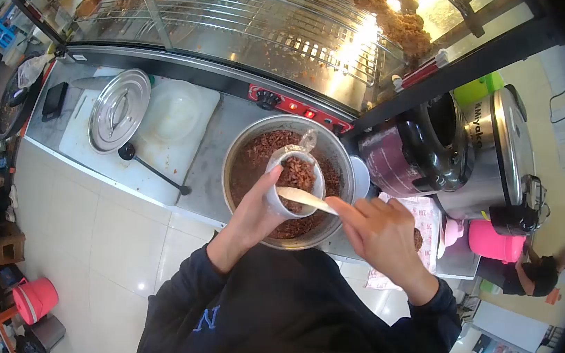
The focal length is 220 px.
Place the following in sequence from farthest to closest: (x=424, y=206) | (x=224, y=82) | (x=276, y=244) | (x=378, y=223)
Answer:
(x=424, y=206)
(x=224, y=82)
(x=276, y=244)
(x=378, y=223)

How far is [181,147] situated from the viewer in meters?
0.43

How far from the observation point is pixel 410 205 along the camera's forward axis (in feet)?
1.80

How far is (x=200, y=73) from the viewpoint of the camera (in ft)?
1.47

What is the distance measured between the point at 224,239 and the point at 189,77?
396mm

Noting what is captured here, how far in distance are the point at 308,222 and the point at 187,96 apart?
0.40 m

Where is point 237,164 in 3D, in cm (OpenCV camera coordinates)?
(-8.6, -2.3, 41.2)

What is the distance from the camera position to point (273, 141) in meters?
0.43

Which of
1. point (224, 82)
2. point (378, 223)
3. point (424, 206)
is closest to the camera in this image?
point (378, 223)

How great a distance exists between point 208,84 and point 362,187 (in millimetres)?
444

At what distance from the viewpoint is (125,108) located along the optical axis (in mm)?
405

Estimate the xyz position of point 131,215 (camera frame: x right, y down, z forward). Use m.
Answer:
(-0.961, 0.246, 1.111)

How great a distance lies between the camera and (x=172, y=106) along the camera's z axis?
42.9cm

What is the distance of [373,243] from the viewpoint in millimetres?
217

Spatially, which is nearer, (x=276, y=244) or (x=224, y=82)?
(x=276, y=244)

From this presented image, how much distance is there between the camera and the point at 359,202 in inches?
9.92

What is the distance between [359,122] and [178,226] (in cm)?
119.9

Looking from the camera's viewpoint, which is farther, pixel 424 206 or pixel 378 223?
pixel 424 206

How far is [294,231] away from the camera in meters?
0.43

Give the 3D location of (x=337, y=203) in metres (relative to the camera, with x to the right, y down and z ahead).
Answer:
(0.069, 0.033, 0.262)

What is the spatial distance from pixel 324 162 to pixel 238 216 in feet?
0.76

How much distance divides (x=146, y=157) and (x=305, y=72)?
391 mm
